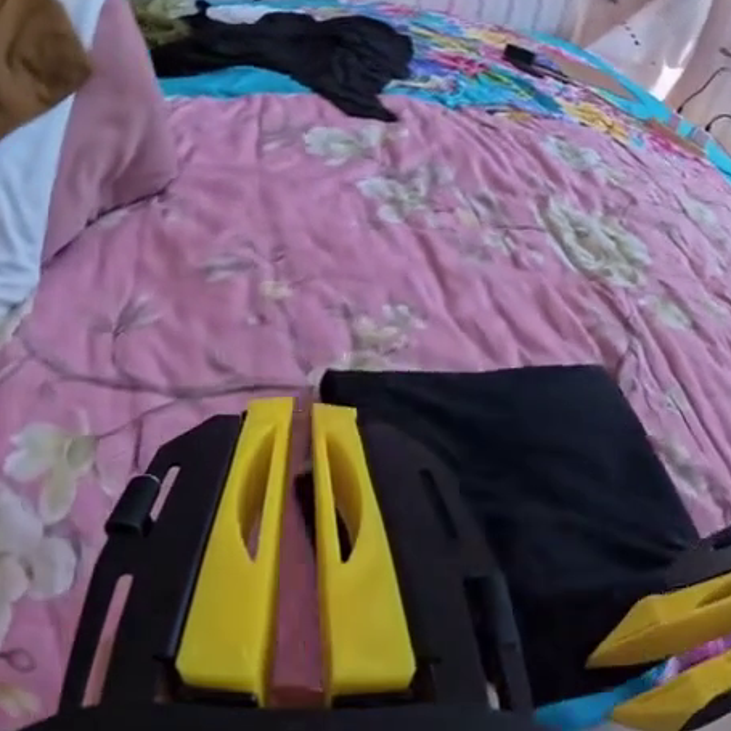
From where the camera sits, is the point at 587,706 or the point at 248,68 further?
the point at 248,68

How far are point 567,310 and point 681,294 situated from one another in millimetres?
225

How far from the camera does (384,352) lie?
382mm

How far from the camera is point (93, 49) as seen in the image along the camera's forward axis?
0.341 meters

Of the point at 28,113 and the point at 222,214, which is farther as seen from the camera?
the point at 222,214

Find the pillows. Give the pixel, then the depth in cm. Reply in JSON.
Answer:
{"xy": [16, 209], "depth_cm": 33.0}

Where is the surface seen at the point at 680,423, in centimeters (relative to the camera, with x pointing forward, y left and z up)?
(41.4, -33.3, -5.4)

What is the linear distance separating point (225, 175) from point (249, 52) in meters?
0.531

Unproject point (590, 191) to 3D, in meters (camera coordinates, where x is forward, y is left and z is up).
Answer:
(0.675, -0.373, 0.286)

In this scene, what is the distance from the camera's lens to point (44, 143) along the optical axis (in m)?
0.335

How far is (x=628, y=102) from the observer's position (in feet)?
4.043

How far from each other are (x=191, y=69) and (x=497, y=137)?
2.030ft

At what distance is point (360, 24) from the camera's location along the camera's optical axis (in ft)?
3.108

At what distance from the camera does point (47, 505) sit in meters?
0.246

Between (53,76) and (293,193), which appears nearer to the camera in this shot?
(53,76)

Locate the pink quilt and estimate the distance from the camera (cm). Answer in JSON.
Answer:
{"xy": [339, 254], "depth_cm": 46.1}

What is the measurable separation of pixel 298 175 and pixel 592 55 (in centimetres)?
190.2

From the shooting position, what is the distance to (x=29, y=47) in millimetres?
282

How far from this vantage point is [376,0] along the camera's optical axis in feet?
5.078
